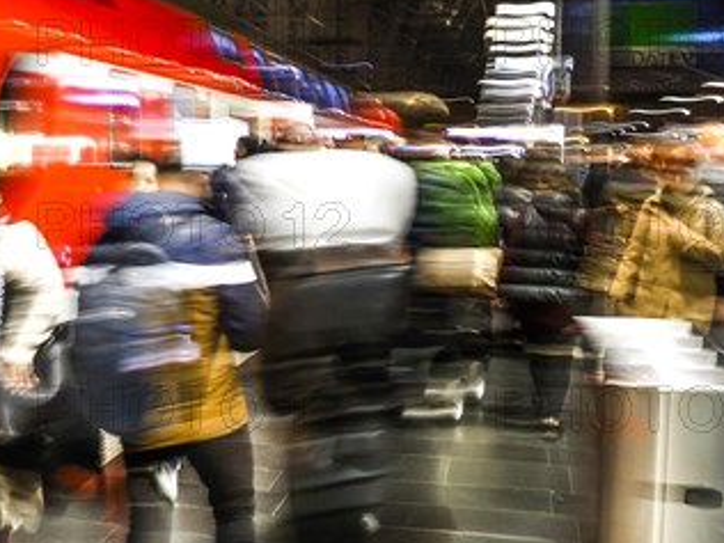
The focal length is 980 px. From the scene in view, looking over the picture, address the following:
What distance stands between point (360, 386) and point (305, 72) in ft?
39.8

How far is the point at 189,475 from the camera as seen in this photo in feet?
17.6

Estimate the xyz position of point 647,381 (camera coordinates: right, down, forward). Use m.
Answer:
(0.96, 0.37, 3.45)

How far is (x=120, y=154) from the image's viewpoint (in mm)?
6952

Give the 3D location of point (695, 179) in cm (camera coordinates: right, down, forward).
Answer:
(171, -47, 530)

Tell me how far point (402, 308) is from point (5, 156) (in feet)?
13.1

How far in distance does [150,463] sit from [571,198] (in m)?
4.15

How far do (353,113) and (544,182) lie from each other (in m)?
11.0

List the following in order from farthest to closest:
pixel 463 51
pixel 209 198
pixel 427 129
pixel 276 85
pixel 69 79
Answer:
pixel 463 51
pixel 276 85
pixel 69 79
pixel 427 129
pixel 209 198

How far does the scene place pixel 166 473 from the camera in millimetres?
3183

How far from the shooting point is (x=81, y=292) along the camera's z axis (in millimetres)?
2949

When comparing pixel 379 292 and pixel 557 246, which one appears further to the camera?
pixel 557 246

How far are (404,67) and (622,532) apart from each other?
4172 centimetres

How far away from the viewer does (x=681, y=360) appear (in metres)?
3.65

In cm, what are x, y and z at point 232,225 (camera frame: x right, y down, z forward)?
(-36, -13, 275)

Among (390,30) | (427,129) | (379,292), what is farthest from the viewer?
(390,30)

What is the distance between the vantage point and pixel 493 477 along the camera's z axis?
5.53 m

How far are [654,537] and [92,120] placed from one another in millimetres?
4666

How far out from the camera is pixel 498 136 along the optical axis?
12353 mm

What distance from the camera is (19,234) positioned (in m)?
3.52

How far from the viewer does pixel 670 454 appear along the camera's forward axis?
11.3 feet

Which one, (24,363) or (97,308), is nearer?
(97,308)

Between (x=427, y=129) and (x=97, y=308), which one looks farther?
(x=427, y=129)
